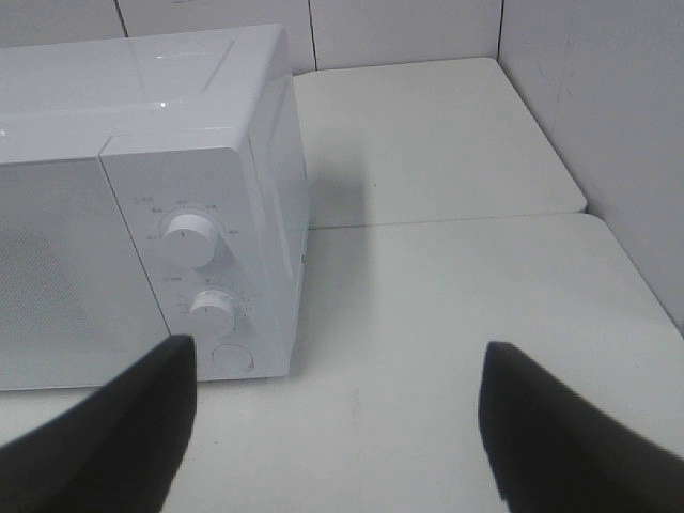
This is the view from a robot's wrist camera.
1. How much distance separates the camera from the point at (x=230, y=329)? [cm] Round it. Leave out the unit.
42
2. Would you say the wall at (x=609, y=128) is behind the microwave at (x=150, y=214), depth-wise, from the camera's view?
yes
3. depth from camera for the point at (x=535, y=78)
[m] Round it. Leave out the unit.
0.84
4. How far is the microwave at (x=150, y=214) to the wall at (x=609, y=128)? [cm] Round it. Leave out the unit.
51
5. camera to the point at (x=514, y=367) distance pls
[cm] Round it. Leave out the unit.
11
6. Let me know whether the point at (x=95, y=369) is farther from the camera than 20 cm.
yes
